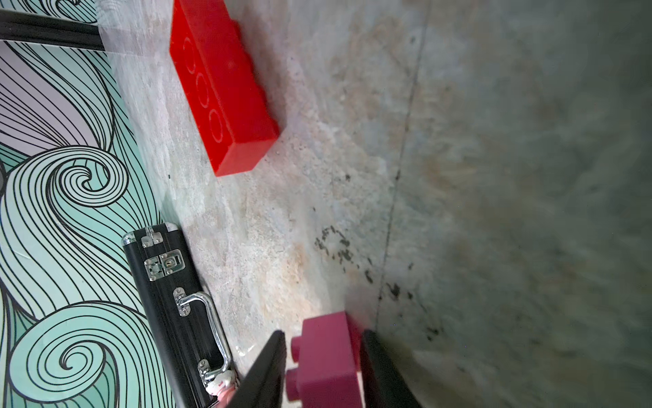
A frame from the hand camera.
**Question:** Which is closer, the long red brick @ column 225, row 88 or the pink brick @ column 324, row 356, to the gripper fingertips? Use a full sentence.
**Answer:** Comparing distances from the fingertips to the long red brick @ column 225, row 88 and to the pink brick @ column 324, row 356, the shorter one belongs to the pink brick.

